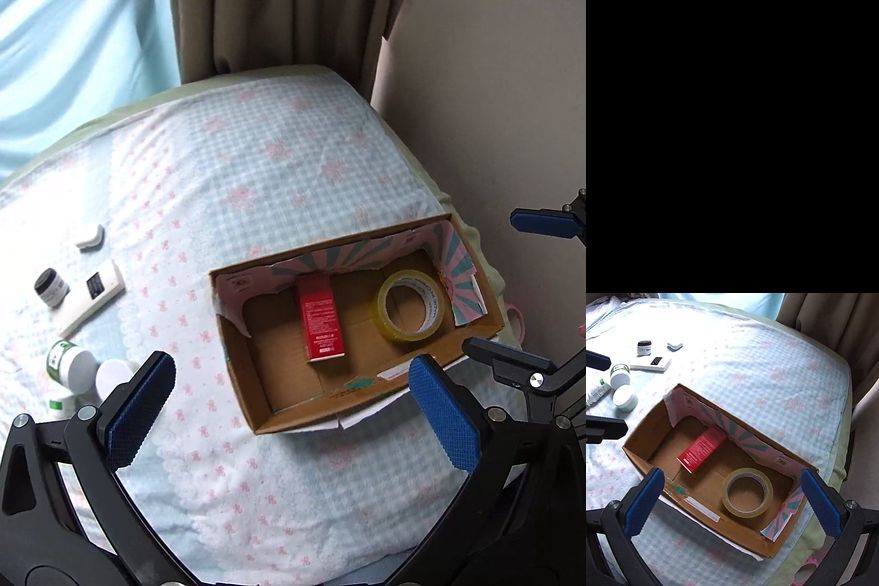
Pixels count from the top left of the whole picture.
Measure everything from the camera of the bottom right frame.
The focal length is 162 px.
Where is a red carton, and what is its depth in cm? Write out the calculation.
Pixel: (701, 449)
Edges: (683, 466), (720, 430)
Apparent size = √((720 − 683)² + (466 − 430)²) = 52 px
True size ≈ 10.4 cm
Distance from the camera = focal length × true size ÷ apparent size = 162 × 10.4 ÷ 52 = 32.4 cm
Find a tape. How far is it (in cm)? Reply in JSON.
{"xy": [747, 492], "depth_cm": 30.8}
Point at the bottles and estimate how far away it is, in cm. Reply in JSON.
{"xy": [620, 374], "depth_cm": 38.0}
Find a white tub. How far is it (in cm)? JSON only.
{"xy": [625, 398], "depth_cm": 36.2}
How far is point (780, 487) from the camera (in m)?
0.31
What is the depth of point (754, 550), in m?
0.18
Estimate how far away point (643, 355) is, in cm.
47.0
